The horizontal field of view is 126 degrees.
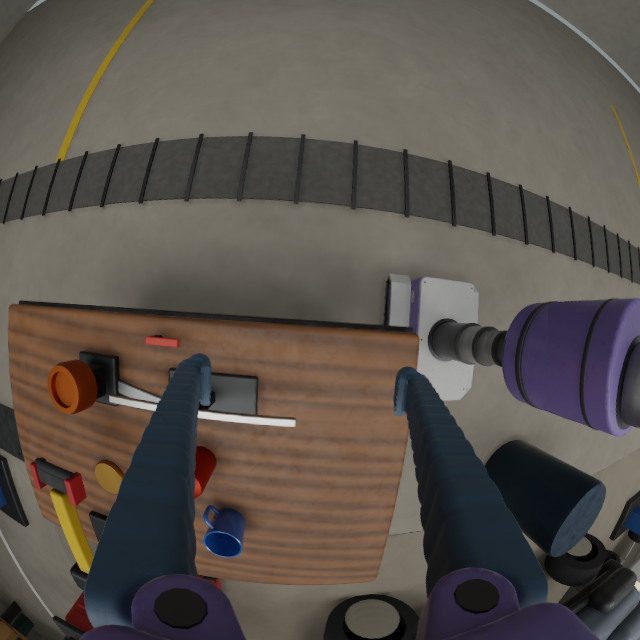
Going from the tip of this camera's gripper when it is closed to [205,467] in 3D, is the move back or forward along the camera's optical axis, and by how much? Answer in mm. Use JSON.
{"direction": "forward", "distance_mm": 219}

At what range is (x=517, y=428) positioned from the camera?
154.1cm

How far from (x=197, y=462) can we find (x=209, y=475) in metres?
0.040

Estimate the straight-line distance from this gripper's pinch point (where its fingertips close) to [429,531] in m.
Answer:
0.224

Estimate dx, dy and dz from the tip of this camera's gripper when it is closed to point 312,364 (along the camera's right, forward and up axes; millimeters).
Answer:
(1, 304, -26)

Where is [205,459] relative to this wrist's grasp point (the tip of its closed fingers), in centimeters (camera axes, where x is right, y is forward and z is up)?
(-22.7, 24.2, -23.1)

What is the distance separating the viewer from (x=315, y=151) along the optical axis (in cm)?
139.9

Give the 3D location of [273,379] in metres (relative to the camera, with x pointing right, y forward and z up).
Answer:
(-0.097, 0.593, -0.124)

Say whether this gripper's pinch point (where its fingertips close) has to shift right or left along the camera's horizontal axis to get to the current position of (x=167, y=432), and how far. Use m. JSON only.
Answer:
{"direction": "left", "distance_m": 0.048}

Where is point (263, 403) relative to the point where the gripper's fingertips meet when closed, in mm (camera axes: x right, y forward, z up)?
(-103, 296, -111)

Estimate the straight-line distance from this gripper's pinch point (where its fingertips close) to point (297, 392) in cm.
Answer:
31.5

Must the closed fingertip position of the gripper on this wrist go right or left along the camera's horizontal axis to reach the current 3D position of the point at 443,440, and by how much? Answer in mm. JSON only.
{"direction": "right", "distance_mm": 75}

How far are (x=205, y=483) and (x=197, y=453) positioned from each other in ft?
0.252

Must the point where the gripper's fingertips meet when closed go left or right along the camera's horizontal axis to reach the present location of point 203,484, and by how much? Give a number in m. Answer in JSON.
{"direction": "left", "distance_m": 0.210}

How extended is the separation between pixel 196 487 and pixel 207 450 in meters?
0.119

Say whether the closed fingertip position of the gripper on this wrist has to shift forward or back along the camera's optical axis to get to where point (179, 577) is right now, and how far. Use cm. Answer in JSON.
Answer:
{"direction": "back", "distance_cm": 26.1}

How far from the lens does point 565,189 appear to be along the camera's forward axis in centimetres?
157.7

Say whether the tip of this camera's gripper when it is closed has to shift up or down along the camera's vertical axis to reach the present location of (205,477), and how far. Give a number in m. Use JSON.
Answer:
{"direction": "down", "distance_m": 0.250}

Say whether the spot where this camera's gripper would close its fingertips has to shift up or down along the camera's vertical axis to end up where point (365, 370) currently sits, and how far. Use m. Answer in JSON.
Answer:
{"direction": "down", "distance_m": 0.042}

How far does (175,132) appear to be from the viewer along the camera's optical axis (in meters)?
1.339
